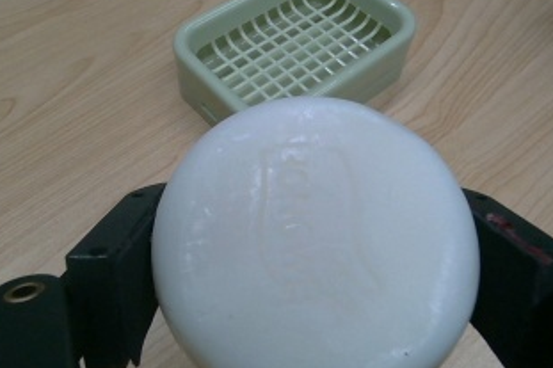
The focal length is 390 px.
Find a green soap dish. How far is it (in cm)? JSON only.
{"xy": [310, 36], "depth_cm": 22.5}
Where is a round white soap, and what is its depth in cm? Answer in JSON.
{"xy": [315, 255], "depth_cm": 6.9}
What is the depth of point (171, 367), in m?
0.155
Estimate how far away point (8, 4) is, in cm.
25.8
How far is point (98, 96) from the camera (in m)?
0.221
